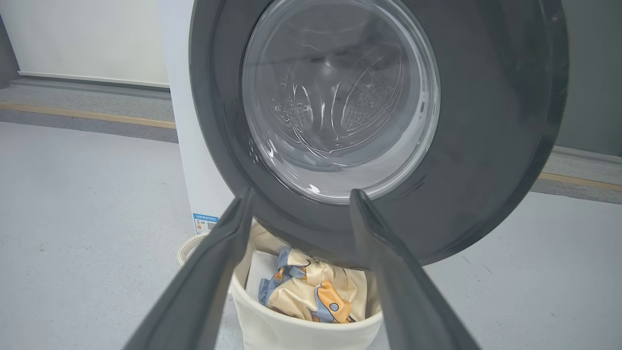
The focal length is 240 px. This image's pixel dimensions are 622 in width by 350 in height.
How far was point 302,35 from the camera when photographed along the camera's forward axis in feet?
1.254

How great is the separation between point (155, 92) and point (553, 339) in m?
1.877

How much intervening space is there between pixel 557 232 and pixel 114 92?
7.318ft

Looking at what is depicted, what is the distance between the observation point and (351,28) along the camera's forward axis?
1.220 ft

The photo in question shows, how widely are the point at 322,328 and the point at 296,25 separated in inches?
18.44

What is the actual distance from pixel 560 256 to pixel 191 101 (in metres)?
1.247

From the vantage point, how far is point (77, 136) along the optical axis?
3.969ft

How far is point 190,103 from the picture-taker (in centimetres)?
44.5

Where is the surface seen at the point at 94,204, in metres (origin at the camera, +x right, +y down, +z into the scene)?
(-0.772, 0.126, 0.817)

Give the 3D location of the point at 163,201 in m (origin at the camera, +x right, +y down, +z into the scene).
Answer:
(-0.540, 0.118, 0.863)

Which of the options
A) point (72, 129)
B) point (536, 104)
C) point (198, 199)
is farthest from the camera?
point (72, 129)

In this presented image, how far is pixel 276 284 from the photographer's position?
47.3 cm

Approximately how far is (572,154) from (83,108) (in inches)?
107.81

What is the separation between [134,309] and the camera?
0.541 meters

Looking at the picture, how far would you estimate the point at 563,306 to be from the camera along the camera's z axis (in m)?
0.639

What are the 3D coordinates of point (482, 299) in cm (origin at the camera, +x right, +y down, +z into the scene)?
(47.9, 36.4, 64.4)

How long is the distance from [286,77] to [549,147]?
1.214 feet

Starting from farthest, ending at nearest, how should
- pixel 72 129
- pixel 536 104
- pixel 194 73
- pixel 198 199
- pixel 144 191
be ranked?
pixel 72 129 > pixel 144 191 > pixel 198 199 > pixel 194 73 > pixel 536 104

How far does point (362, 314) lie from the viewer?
40.6cm

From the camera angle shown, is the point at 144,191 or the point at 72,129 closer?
the point at 144,191

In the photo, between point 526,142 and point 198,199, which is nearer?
point 526,142

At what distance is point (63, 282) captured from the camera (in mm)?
572

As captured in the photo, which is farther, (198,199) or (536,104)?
(198,199)
